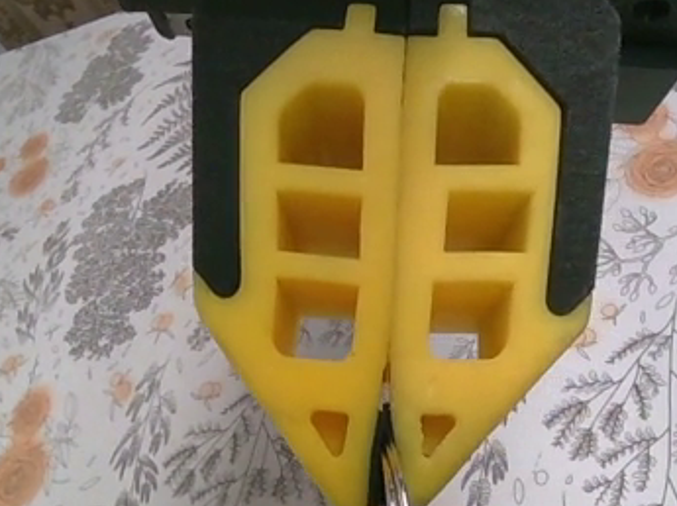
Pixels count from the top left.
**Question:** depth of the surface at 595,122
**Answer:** 3.6 inches.

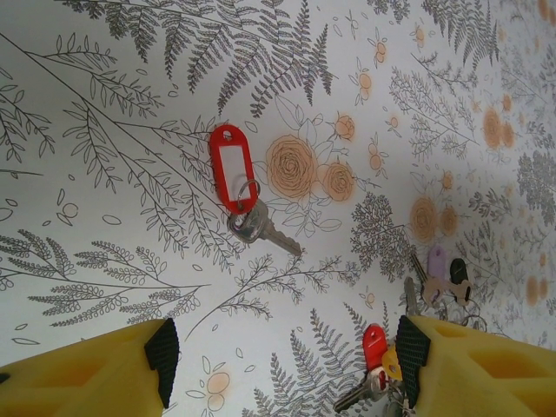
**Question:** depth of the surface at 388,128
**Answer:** 10.6 inches.

